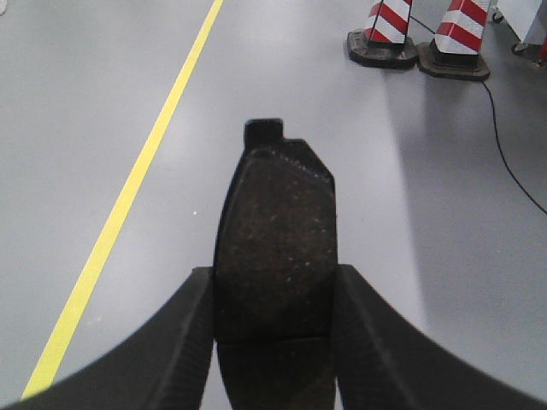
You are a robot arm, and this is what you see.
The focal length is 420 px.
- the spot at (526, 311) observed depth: 125.6 cm
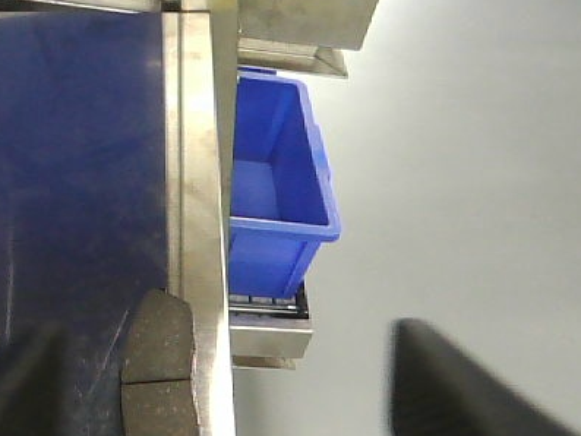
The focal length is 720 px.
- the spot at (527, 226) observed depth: 160.6 cm
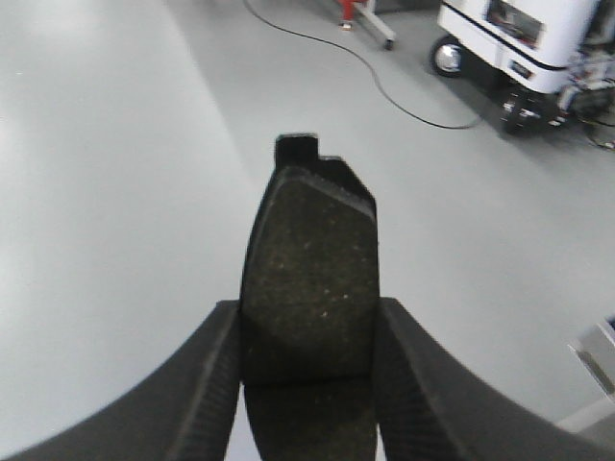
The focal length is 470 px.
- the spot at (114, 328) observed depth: 123.7 cm
